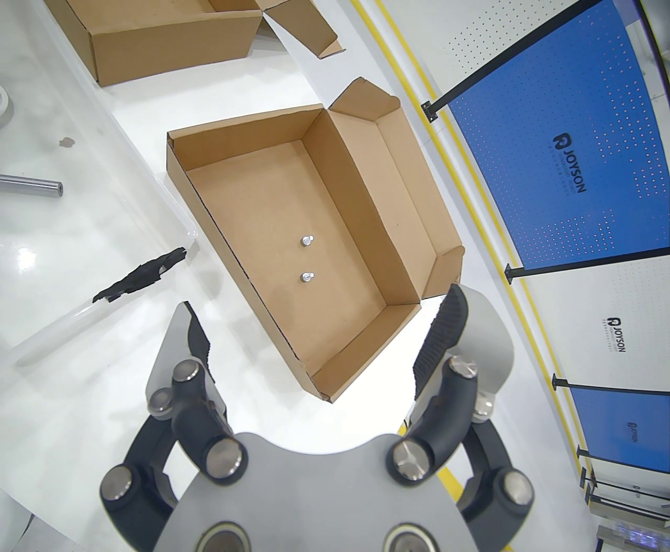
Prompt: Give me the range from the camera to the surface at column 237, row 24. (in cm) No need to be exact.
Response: ~29 centimetres

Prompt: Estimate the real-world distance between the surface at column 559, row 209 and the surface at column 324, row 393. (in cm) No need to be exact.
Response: ~212 centimetres

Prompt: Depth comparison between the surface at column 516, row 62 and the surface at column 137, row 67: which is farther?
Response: the surface at column 516, row 62

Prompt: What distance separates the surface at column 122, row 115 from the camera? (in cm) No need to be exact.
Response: ~27 centimetres

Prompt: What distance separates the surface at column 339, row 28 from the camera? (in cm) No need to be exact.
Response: ~147 centimetres

